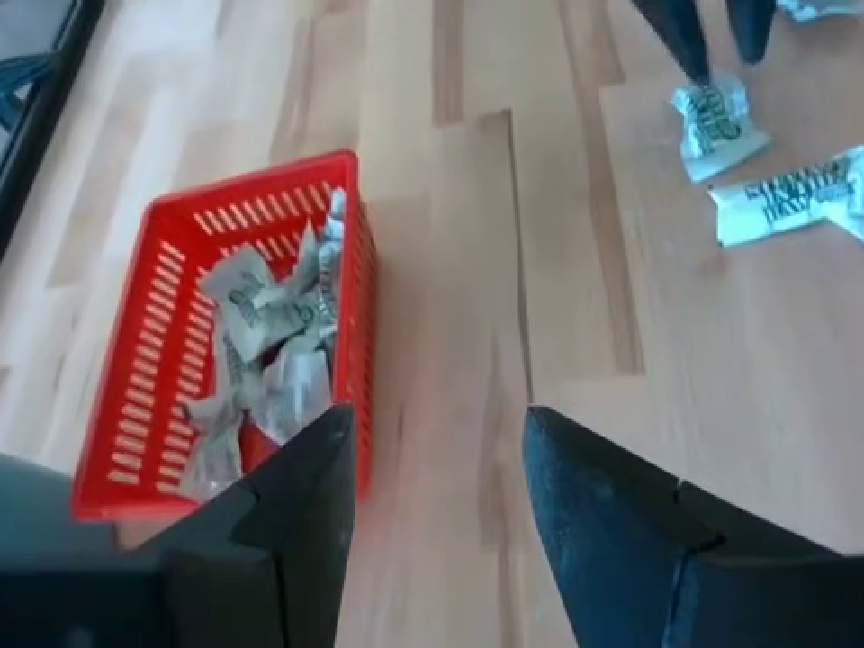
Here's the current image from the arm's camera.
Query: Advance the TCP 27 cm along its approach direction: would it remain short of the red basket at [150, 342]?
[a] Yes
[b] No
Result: b
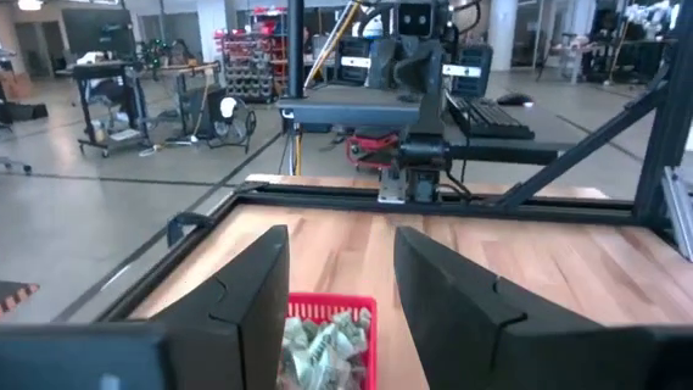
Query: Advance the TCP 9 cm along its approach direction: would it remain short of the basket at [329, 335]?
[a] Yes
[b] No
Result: a
